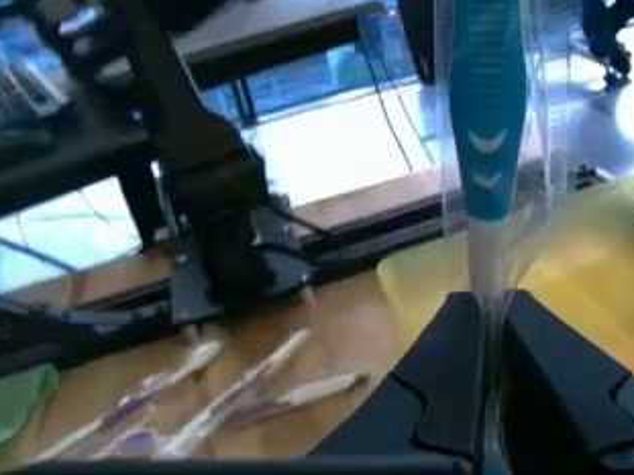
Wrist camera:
Operator: Who's closer to the camera, the point at (355, 396) or the point at (237, 98)? Reply in plain English.
Robot: Pretty sure it's the point at (355, 396).
Operator: please estimate depth for the point at (160, 451)
Reply in plain English.
Robot: I'd estimate 478 millimetres.
Operator: How far back from the lens is the point at (268, 345)? Reply in plain English.
Robot: 575 millimetres, roughly.
Operator: Find the distance between the point at (398, 292) and the point at (237, 98). Reply in plain English.
Robot: It comes to 3300 millimetres.
Operator: What's the range from the camera to the point at (317, 155)? Reply in plain English.
Robot: The depth is 3196 millimetres.
Operator: what depth is the point at (398, 292) at
Reply in plain English.
Robot: It's roughly 529 millimetres from the lens.
